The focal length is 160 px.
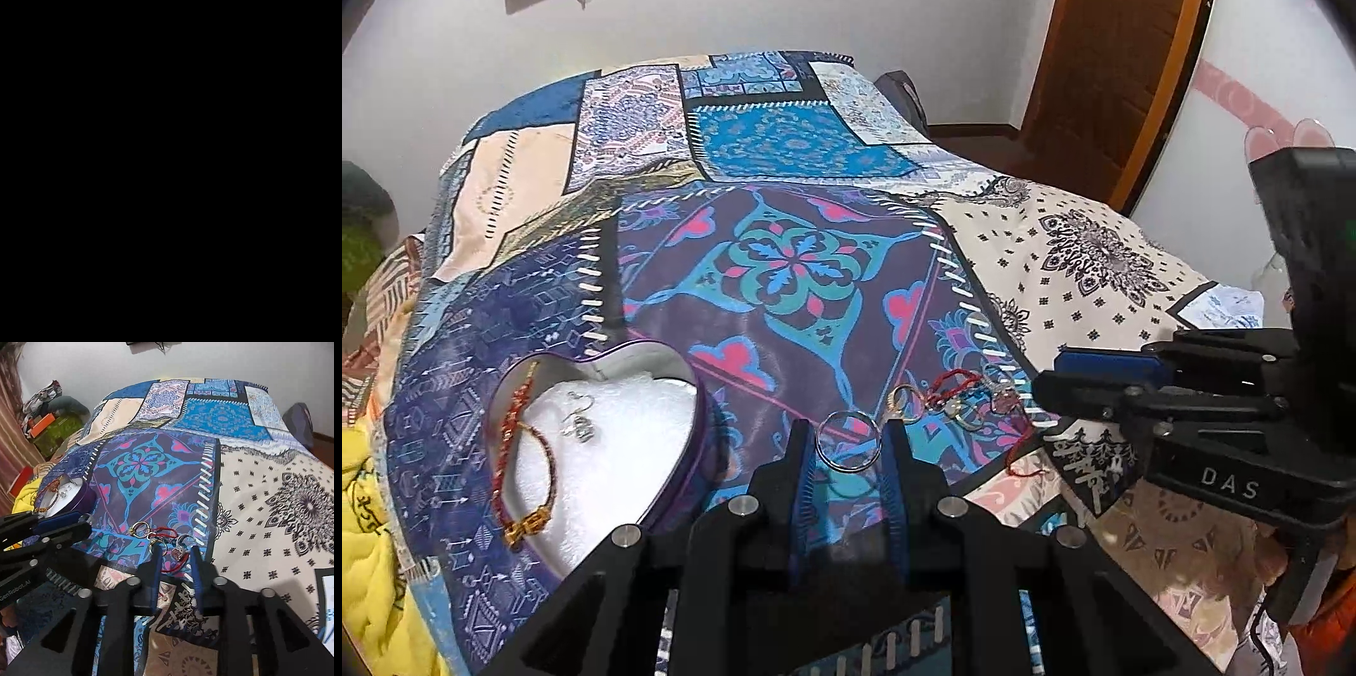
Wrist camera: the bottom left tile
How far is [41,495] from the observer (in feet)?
0.83

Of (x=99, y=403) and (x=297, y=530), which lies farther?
(x=99, y=403)

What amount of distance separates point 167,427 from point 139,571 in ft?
1.07

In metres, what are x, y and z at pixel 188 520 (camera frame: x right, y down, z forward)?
(0.023, 0.013, 0.171)

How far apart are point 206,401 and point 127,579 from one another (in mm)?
576

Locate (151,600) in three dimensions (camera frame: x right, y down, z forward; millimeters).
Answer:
(-8, 43, 67)

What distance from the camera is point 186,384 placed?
1.650 feet

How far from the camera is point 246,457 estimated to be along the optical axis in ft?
0.59

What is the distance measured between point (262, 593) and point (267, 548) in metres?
0.05

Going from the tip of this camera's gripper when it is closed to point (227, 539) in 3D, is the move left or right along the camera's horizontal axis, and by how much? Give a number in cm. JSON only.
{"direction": "right", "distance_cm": 5.3}

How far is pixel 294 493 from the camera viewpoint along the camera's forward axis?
0.386 feet

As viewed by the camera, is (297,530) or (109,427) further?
(109,427)

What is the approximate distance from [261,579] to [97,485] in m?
0.24

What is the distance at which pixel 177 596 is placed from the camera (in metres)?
0.13

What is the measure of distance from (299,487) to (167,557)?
15.6 cm

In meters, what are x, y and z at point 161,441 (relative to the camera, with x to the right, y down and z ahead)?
(-0.010, -0.108, 0.239)

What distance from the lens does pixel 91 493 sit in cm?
21.1

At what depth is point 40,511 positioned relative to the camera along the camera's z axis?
189mm

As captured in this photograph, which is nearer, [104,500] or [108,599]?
[108,599]

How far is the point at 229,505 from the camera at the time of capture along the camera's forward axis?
0.524ft

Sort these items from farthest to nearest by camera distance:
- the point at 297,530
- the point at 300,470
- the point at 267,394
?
the point at 267,394
the point at 300,470
the point at 297,530

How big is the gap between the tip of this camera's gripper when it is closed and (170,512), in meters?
0.06

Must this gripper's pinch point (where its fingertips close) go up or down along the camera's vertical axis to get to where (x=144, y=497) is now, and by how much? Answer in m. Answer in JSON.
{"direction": "up", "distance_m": 0.053}

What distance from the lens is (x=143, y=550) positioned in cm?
16.5

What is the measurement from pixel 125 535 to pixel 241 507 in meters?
0.14

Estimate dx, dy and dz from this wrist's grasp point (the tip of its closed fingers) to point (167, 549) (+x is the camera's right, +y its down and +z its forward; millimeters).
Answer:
(-6, 3, 33)

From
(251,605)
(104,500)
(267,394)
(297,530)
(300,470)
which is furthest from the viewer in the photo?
(267,394)
